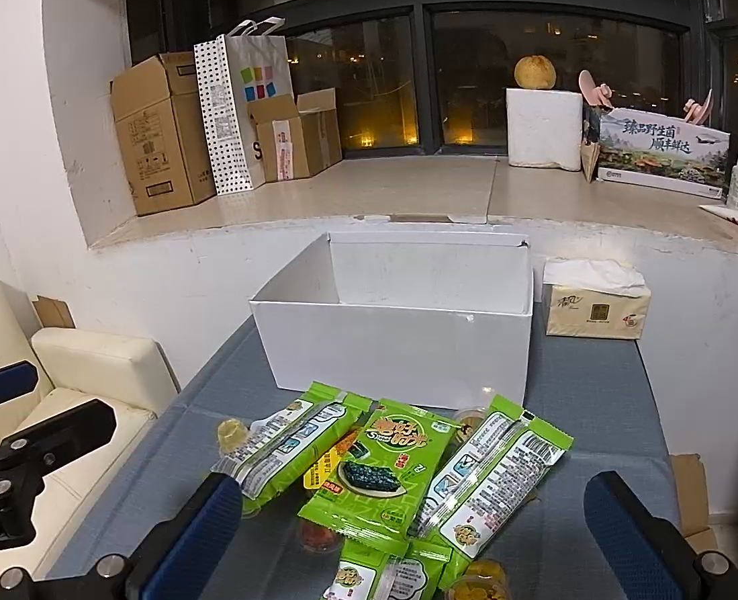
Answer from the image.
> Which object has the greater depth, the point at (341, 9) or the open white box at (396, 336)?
The point at (341, 9) lies farther out.
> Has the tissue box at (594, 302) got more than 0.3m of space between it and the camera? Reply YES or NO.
YES
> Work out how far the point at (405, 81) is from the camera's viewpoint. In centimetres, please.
Its depth is about 99cm.
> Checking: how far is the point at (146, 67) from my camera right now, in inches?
Somewhere near 30in.
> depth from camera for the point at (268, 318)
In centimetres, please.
The point at (268, 318) sits about 43cm away.
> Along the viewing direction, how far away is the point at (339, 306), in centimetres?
The point at (339, 306) sits about 39cm away.
